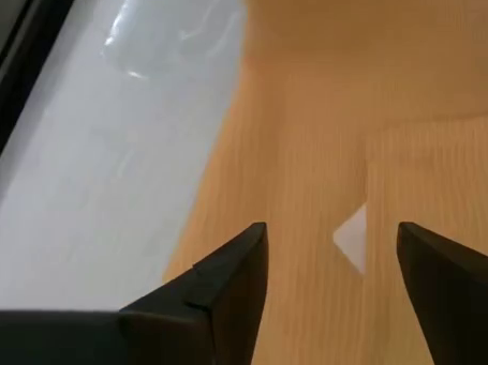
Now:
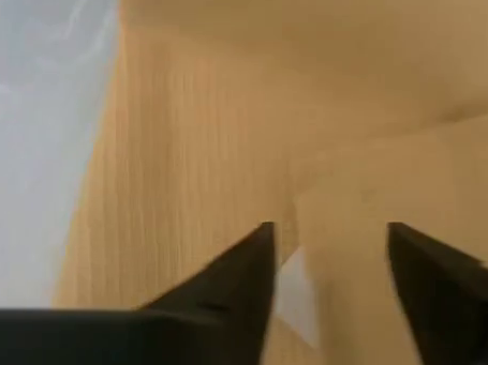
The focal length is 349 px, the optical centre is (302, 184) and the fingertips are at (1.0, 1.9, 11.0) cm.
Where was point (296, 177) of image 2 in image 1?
[370, 147]
